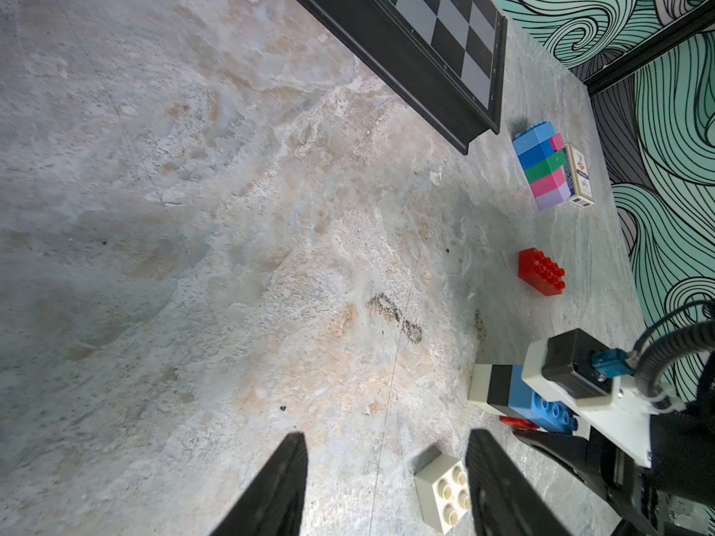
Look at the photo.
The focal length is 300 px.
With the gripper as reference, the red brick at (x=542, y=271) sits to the right.
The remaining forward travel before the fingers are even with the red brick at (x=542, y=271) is 0.247 m.
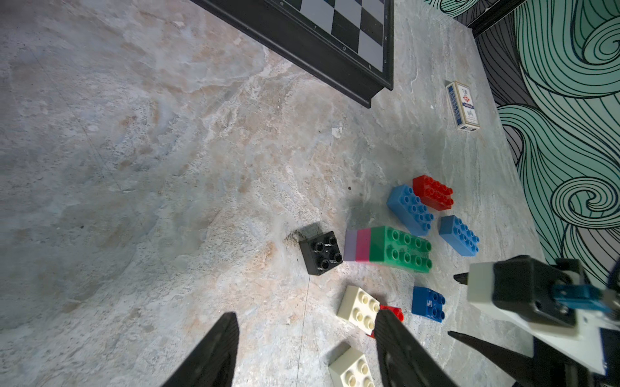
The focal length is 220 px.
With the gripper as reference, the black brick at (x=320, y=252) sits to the right.
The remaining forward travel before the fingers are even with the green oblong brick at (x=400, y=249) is 0.102 m.
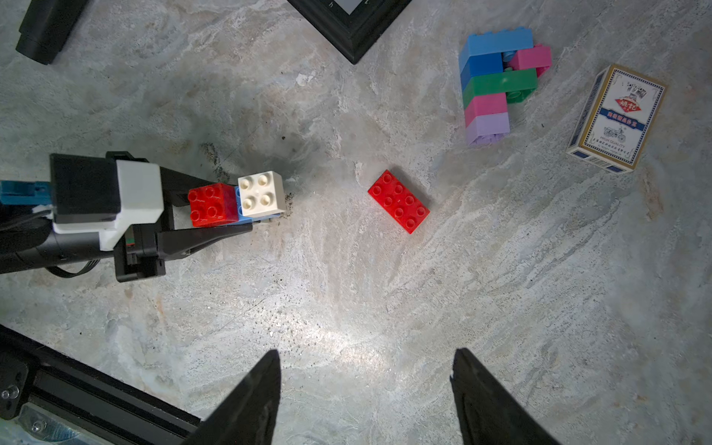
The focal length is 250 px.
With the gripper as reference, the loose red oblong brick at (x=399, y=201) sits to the right.
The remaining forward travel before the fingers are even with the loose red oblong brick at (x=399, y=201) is 0.183 m.
